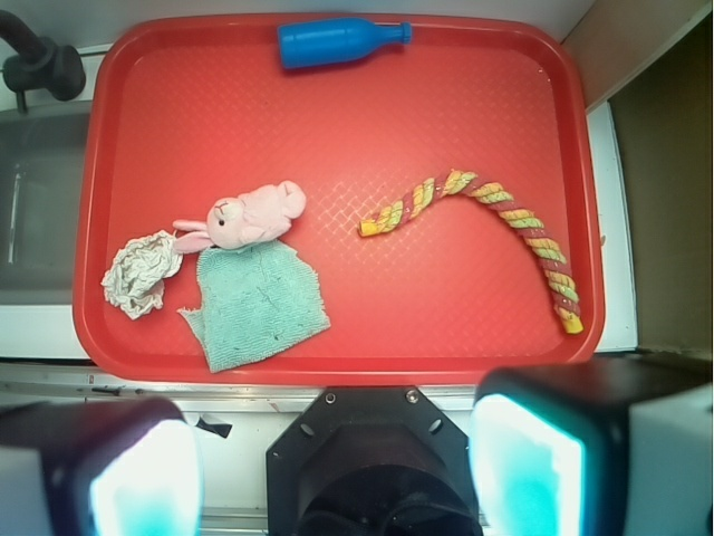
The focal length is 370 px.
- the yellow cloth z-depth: not in view
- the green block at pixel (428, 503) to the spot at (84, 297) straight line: can't see any green block
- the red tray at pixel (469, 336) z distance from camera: 283 millimeters
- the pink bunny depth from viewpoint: 259 millimeters
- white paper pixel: (140, 271)
